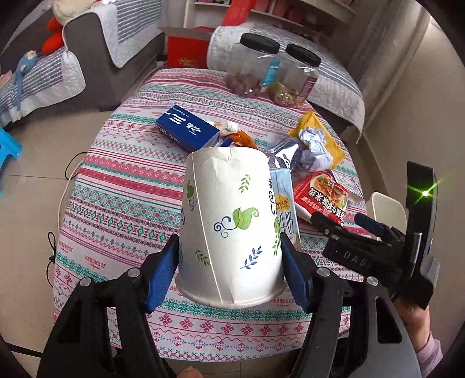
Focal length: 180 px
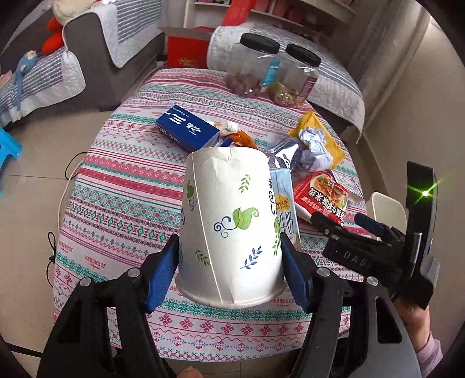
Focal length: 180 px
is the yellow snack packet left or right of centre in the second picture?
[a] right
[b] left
a

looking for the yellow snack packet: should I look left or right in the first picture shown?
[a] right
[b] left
a

